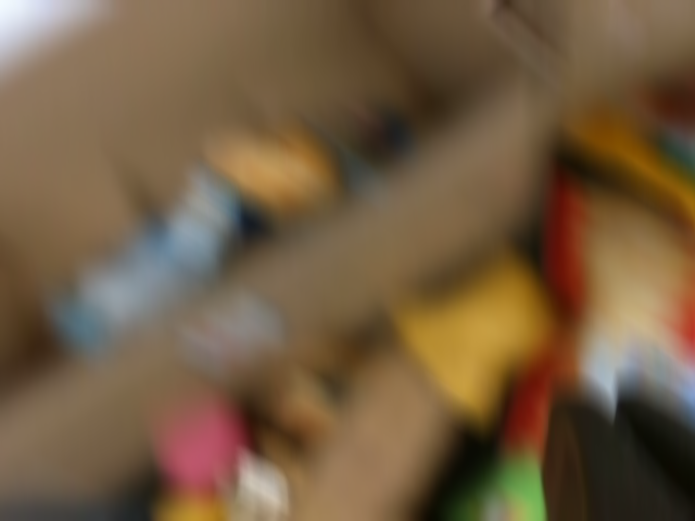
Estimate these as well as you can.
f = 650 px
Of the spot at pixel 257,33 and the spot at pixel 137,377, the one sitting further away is the spot at pixel 257,33.
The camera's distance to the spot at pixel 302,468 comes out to 32.9cm.
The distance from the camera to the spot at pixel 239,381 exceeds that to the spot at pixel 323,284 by 4.5cm.
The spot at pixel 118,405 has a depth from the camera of 29.7cm.
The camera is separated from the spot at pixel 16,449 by 27.7cm.
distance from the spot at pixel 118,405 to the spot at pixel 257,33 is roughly 23.2cm
